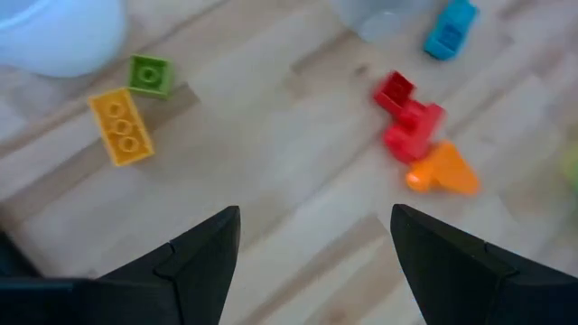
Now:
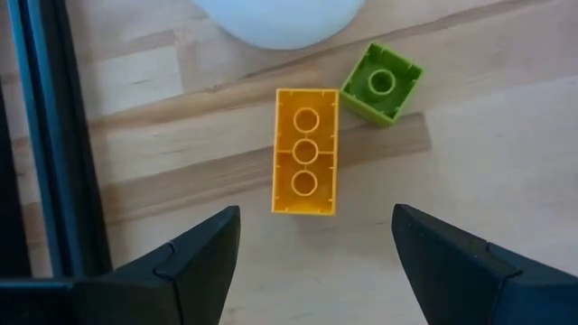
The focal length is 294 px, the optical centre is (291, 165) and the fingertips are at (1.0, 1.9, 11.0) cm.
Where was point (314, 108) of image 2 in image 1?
[116, 101]
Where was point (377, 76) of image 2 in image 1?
[145, 72]
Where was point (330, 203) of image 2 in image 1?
[147, 148]
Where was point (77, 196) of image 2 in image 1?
out of view
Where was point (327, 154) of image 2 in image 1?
[134, 123]
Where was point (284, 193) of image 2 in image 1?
[120, 154]
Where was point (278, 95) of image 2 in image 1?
[91, 101]
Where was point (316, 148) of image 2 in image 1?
[128, 123]
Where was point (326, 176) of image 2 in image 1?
[139, 135]
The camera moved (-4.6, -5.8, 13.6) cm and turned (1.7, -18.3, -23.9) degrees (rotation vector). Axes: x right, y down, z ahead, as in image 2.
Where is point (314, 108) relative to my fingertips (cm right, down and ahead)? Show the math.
Same point in image 1: (116, 101)
Lens distortion: small
Without the rotation = (116, 101) rotated by (-1.7, 18.3, 23.9) degrees = (257, 76)
Disparity in x = 257 - 314 = -57 px
Pixels from centre = 257 - 291 = -34 px
Depth = (focal length * move right - pixels from centre * move ahead) / disparity = (294 * (-4.6) - (-34) * 13.6) / (-57) = (-1352.4 - (-462.4)) / (-57) = -890 / (-57) = 15.6 cm
Right of the camera = (x - centre x) * depth / focal length = (314 - 291) * 15.6 / 294 = 1.2 cm
Down from the camera = (y - centre y) * depth / focal length = (108 - 165) * 15.6 / 294 = -3.0 cm
From the fingertips = (right, down, depth) - fingertips = (1.2, -3.0, 15.6) - (1.0, 1.9, 11.0) = (0.2, -4.9, 4.6) cm
Between the fingers? no
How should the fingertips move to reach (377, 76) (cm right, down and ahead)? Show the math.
Same point in image 1: (145, 72)
Lens distortion: small
Without the rotation = (145, 72) rotated by (-1.7, 18.3, 23.9) degrees = (290, 60)
Disparity in x = 290 - 377 = -87 px
Pixels from centre = 290 - 291 = -1 px
Depth = (focal length * move right - pixels from centre * move ahead) / disparity = (294 * (-4.6) - (-1) * 13.6) / (-87) = (-1352.4 - (-13.6)) / (-87) = -1338.8 / (-87) = 15.4 cm
Right of the camera = (x - centre x) * depth / focal length = (377 - 291) * 15.4 / 294 = 4.5 cm
Down from the camera = (y - centre y) * depth / focal length = (76 - 165) * 15.4 / 294 = -4.7 cm
From the fingertips = (right, down, depth) - fingertips = (4.5, -4.7, 15.4) - (1.0, 1.9, 11.0) = (3.5, -6.6, 4.4) cm
Between the fingers? no
